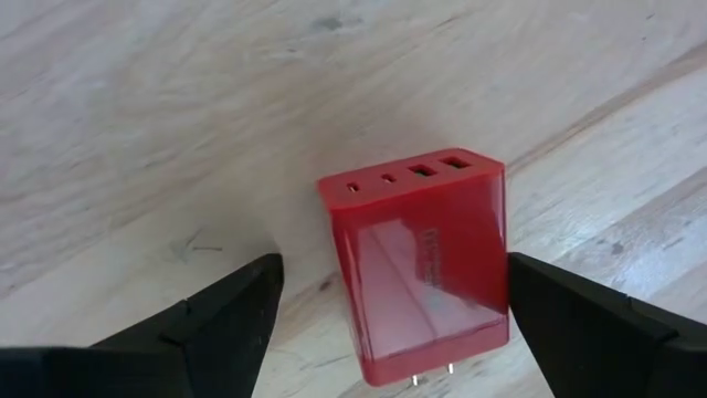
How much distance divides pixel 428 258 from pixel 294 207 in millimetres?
39

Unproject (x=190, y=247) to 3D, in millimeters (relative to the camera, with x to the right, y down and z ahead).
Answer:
(-45, 12, 98)

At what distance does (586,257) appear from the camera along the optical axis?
12.7 cm

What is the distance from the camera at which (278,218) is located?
100mm

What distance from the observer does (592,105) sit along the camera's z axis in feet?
0.345

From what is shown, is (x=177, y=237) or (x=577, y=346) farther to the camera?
(x=177, y=237)

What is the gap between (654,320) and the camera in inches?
2.50

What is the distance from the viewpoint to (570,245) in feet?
0.406

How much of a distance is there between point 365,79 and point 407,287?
53 mm

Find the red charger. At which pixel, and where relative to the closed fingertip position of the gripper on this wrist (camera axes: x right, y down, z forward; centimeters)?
(425,278), offset (0.7, -0.1, -2.2)

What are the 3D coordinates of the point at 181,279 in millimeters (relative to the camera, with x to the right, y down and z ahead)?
(-49, 22, 101)

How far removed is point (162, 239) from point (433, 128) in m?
0.079

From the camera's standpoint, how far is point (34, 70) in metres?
0.076

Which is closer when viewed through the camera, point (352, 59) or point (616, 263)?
point (352, 59)

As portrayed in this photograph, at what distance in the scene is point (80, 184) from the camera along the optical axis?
86 mm

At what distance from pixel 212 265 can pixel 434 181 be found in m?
0.066

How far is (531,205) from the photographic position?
114 millimetres
